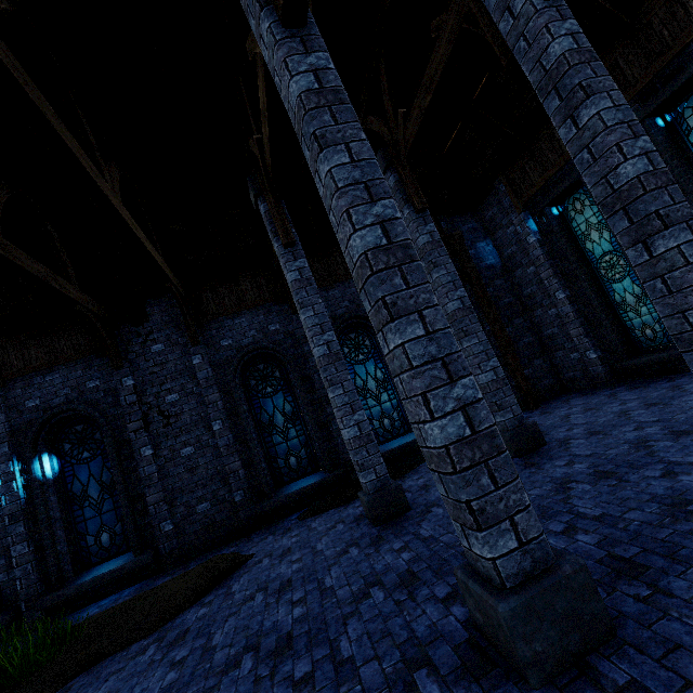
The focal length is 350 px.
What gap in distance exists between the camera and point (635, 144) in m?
3.60

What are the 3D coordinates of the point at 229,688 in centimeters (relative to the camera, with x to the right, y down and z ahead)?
(-113, 327, 332)

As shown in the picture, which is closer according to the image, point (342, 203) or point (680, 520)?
point (342, 203)

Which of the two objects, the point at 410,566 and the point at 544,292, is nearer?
the point at 410,566

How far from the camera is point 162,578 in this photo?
314 inches

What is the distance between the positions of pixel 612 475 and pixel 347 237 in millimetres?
4646

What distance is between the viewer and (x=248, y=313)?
10406 millimetres

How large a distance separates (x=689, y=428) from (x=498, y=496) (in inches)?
186

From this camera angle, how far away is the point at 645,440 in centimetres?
527

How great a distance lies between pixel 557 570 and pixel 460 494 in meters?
0.79

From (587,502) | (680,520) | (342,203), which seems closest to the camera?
(342,203)

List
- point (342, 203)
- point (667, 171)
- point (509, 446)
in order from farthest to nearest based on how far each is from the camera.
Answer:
point (509, 446), point (667, 171), point (342, 203)

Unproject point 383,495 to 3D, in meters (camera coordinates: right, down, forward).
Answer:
(0.66, 2.62, 6.10)

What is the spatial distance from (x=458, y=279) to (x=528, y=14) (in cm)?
427

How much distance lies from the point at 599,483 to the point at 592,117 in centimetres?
435

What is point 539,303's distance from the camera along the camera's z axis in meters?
11.3

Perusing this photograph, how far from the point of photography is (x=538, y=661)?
2.18 m

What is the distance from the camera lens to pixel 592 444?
19.5 ft

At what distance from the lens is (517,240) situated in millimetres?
11352

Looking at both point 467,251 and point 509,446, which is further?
point 467,251

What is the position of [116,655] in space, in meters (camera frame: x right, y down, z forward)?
(-3.29, 4.42, 4.95)

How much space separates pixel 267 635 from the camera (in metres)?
3.97

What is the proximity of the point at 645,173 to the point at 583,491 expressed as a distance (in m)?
3.73
